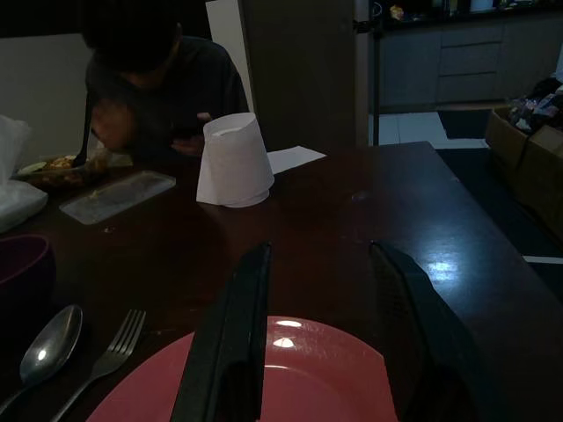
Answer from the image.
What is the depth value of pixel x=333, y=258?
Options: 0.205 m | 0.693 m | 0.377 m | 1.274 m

0.377 m

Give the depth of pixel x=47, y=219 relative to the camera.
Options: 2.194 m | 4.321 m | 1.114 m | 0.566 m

0.566 m

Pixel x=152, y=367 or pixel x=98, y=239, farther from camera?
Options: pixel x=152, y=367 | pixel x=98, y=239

pixel x=98, y=239

